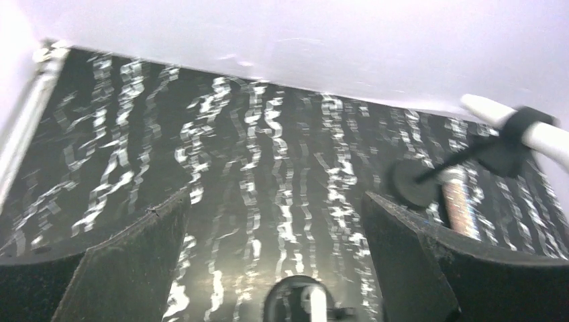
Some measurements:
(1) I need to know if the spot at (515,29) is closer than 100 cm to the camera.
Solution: yes
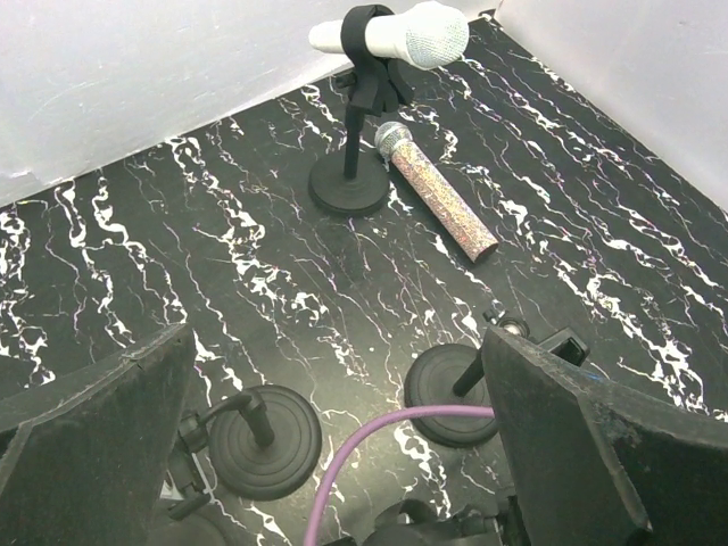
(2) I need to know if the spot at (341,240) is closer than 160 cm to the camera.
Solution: yes
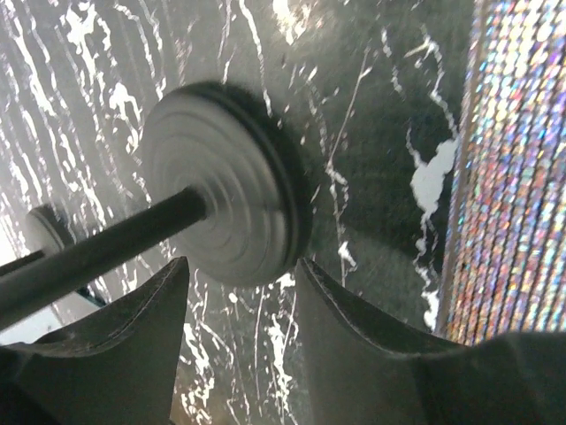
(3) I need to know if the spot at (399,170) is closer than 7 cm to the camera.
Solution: no
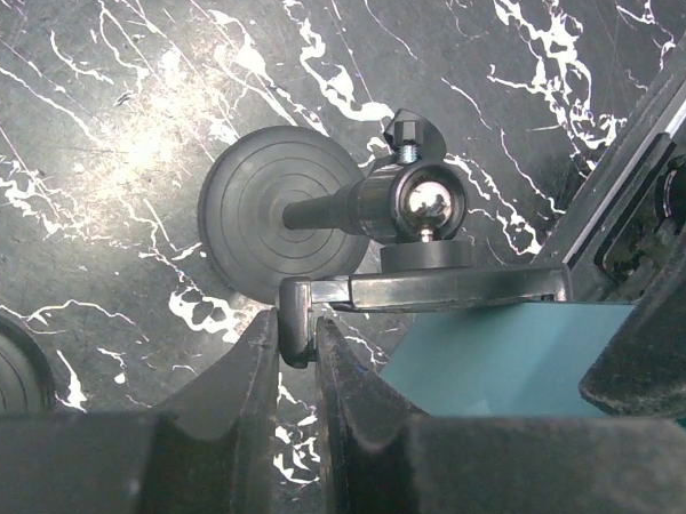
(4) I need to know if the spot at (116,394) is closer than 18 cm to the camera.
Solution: no
